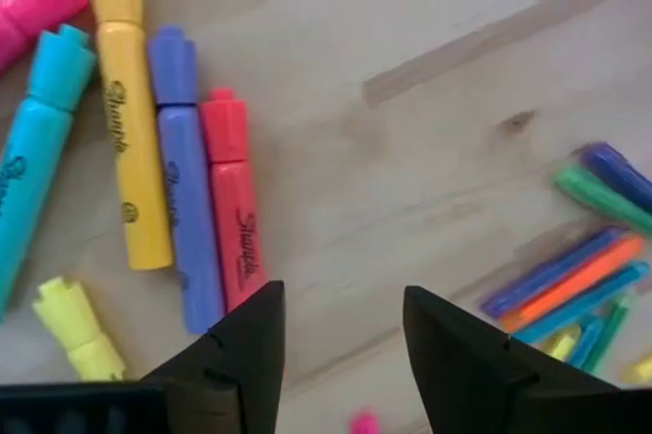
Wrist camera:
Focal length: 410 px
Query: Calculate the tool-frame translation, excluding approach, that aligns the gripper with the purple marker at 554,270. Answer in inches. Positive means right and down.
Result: (+4.5, +1.4)
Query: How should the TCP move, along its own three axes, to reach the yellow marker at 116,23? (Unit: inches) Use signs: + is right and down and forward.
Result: (-3.1, -3.0, +2.4)
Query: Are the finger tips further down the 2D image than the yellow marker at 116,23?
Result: yes
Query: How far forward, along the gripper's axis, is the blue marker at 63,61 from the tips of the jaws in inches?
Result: 2.2
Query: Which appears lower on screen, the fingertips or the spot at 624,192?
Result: the fingertips
